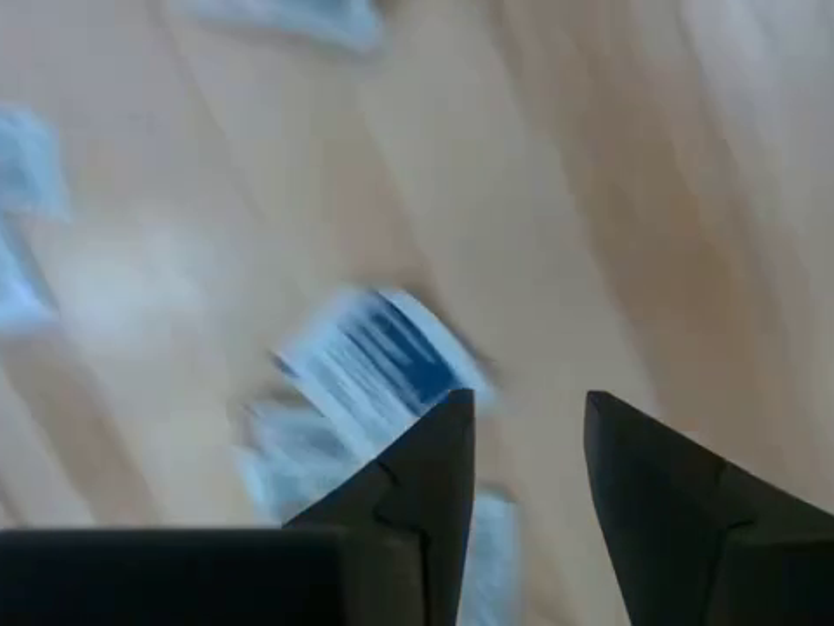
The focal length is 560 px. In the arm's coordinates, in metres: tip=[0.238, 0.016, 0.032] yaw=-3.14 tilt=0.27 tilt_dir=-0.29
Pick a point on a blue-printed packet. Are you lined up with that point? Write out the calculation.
Blue-printed packet: at (376, 357)
Going straight down, the gripper lands at: (559, 338)
Gap right in the picture ≈ -0.052 m
Gap up in the picture ≈ -0.010 m
Picture right, in the arm's axes = (cos(yaw), sin(yaw)) = (cos(-3.14), sin(-3.14)) = (-1.000, -0.002)
Picture up, in the arm's axes = (-sin(yaw), cos(yaw)) = (0.002, -1.000)
Move = gap right × picture right + gap up × picture up = -0.052 × (-1.000, -0.002) + (-0.010) × (0.002, -1.000) = (0.052, 0.010) m
Target = tip + move = (0.238, 0.016) + (0.052, 0.010) = (0.290, 0.026) m
Length of the move = √(0.052² + 0.010²) = 0.053 m
Lined up (within 0.02 m)? 0.053 ≥ 0.02, so no
